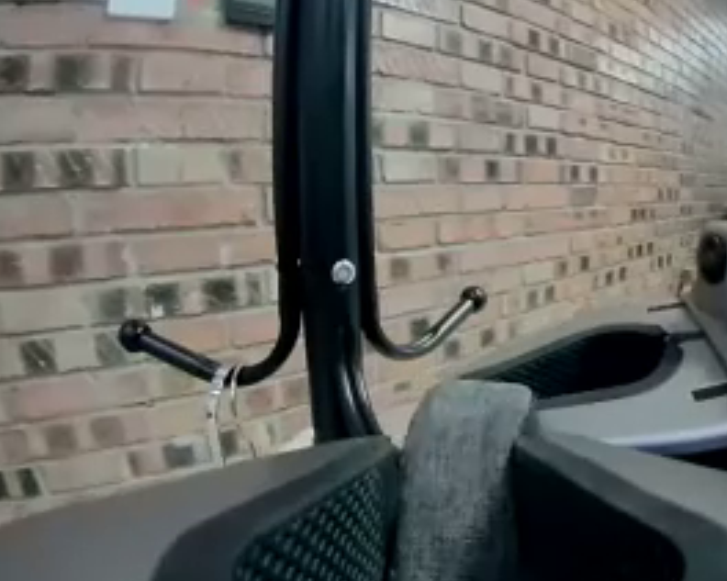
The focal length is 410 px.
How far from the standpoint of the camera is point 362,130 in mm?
214

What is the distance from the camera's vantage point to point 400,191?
0.687 m

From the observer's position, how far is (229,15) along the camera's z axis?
0.500m

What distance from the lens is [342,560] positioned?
0.305 feet

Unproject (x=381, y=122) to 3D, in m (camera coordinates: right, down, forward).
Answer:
(0.024, -0.274, 0.645)

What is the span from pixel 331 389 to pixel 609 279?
3.563 feet

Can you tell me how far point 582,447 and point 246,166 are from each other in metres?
0.569

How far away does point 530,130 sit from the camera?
2.606 feet

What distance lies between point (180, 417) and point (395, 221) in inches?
17.78

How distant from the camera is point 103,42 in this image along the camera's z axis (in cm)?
44.8

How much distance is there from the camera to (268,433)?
0.670 m

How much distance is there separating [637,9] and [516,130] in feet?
2.418

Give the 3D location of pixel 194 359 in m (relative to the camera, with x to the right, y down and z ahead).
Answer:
(-0.103, 0.043, 0.253)

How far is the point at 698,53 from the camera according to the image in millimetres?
1139

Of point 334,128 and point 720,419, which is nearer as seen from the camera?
point 720,419

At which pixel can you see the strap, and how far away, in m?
(455, 524), 0.104 m

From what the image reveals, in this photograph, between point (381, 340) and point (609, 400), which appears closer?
point (609, 400)
